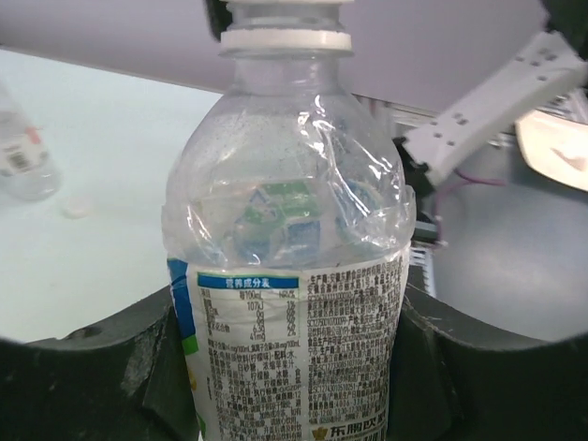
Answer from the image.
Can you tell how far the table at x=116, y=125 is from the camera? 59.5 centimeters
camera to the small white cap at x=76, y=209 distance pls 49.8 centimeters
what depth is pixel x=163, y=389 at 8.5 centimeters
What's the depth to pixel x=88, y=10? 64.9 centimeters
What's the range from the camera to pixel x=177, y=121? 62.3 centimeters
